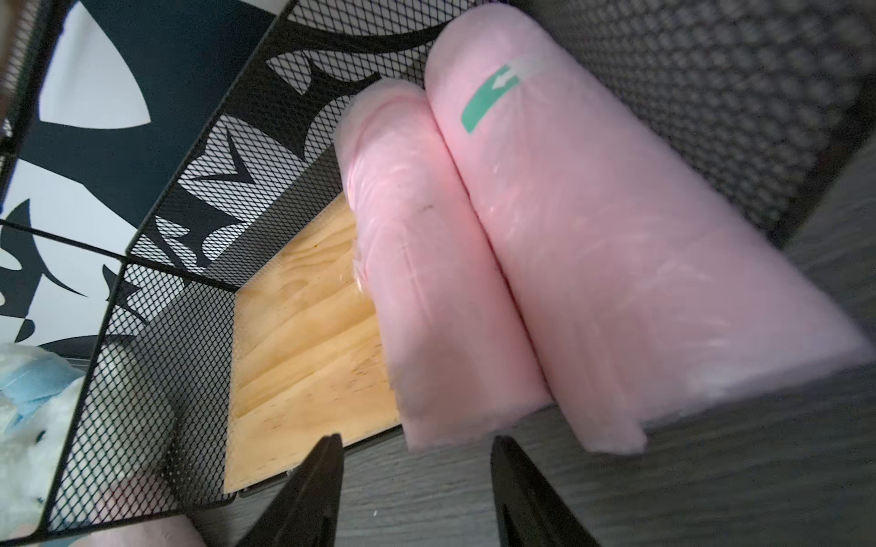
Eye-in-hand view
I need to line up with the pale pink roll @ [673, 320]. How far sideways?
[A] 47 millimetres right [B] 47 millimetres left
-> A
